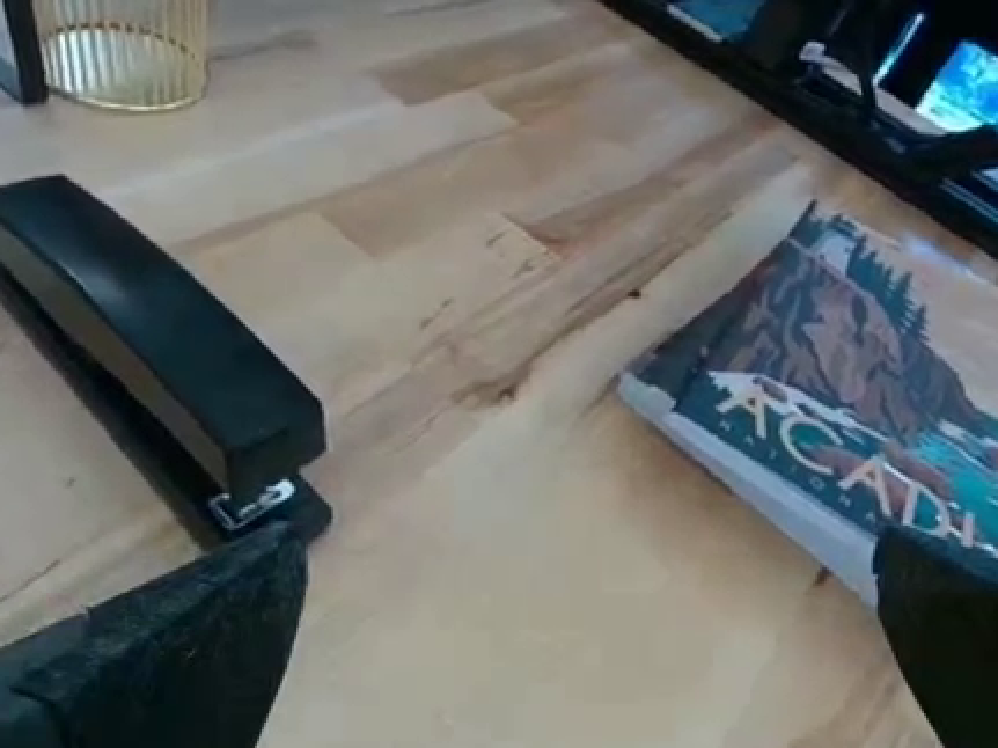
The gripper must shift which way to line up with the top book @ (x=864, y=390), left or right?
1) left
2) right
2
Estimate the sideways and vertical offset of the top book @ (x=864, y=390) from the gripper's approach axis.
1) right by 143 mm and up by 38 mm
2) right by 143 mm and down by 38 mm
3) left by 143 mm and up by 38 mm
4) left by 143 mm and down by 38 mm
2
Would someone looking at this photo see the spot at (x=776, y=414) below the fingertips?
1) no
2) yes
1
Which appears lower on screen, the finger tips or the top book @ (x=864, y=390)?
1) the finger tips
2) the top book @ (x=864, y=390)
1
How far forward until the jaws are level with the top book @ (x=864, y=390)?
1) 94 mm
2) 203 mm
2
